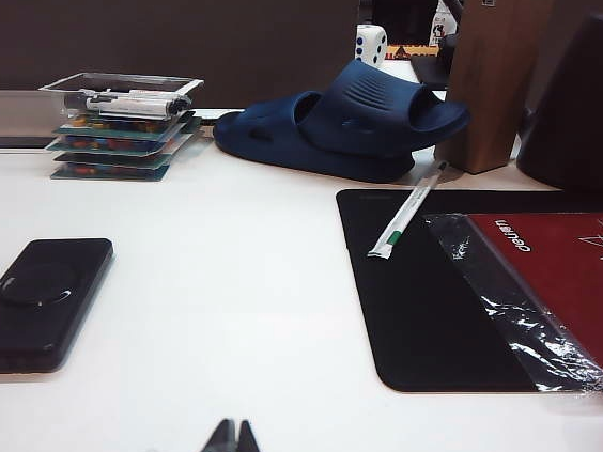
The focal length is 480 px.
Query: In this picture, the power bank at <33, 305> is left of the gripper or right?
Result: Left
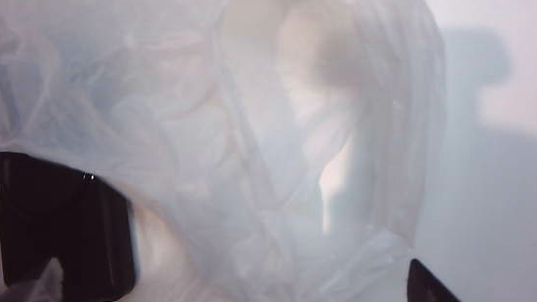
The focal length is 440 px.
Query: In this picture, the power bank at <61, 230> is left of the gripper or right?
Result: Left
